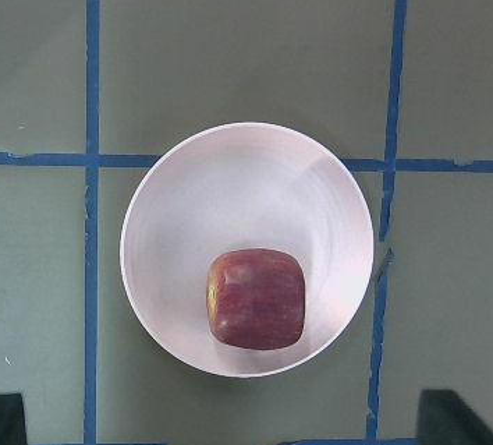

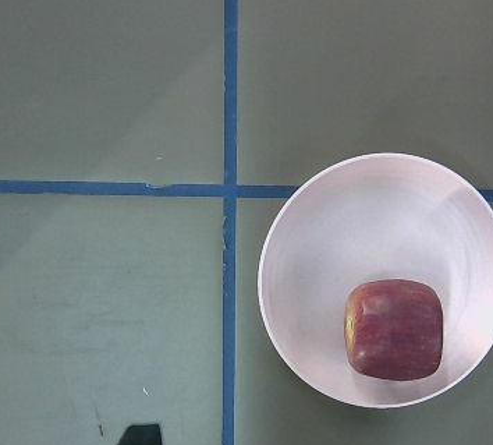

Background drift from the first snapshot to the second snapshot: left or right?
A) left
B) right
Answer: B
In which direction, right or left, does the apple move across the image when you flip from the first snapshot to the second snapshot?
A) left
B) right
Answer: B
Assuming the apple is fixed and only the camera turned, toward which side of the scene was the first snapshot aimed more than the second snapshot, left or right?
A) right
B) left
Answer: A
